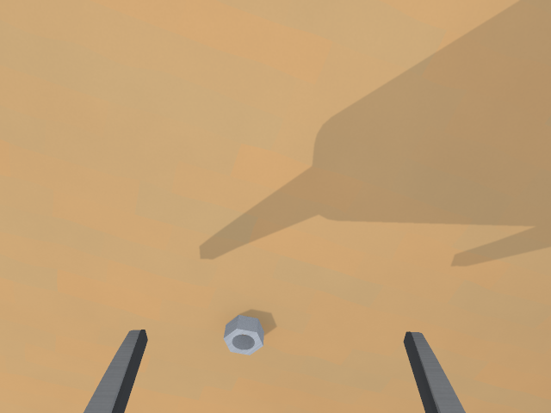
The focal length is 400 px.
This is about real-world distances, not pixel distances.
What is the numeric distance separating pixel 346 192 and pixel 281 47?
0.057 m

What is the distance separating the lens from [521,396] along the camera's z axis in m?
0.210

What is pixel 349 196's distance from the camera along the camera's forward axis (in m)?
0.150

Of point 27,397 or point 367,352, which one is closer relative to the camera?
point 367,352

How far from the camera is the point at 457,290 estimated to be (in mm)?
173

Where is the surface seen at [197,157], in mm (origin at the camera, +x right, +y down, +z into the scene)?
(-28, -18, 144)

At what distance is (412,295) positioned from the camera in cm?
17.5

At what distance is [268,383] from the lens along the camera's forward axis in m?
0.210

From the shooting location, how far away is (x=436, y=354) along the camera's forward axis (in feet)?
0.639

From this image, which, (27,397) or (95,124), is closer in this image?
(95,124)

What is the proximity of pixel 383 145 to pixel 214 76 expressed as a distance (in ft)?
0.204

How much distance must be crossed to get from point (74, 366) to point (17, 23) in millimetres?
166

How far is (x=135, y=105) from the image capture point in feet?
0.441

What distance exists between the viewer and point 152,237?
0.163 metres

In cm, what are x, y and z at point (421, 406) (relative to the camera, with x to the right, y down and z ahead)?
(8.0, 10.9, 21.7)

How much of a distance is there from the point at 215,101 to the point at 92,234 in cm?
7.8

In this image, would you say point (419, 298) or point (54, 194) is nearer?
point (54, 194)
